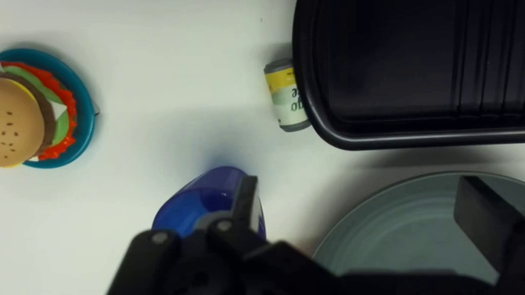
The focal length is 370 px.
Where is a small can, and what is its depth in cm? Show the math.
Position in the image: (280, 72)
Edges: (276, 60), (296, 130)
Size in pixels = √((296 - 276)² + (130 - 60)²) = 73 px
Actual size ≈ 5.4 cm
Distance = focal length · actual size / size in pixels = 370 · 5.4 / 73 = 27.4 cm
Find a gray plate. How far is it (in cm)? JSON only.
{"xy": [398, 235], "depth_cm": 33.3}
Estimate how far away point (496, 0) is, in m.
0.274
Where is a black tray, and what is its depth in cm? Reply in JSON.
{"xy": [449, 52], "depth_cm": 28.6}
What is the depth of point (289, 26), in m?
0.288
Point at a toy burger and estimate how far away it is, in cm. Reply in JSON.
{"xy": [28, 108], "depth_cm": 25.2}
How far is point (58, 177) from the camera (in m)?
0.325
